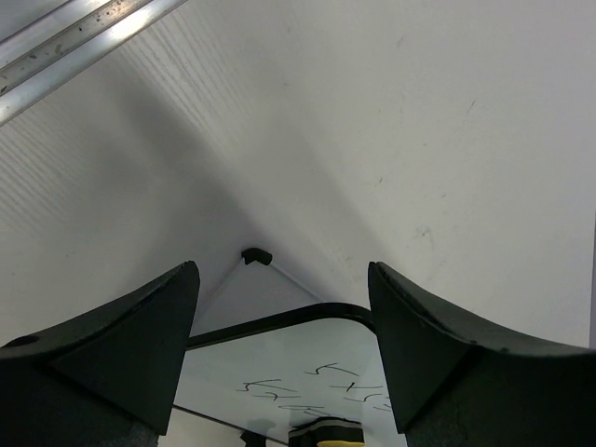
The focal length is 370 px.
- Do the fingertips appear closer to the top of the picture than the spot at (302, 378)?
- Yes
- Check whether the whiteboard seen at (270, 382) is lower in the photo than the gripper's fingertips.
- Yes
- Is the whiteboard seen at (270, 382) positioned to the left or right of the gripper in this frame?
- Left
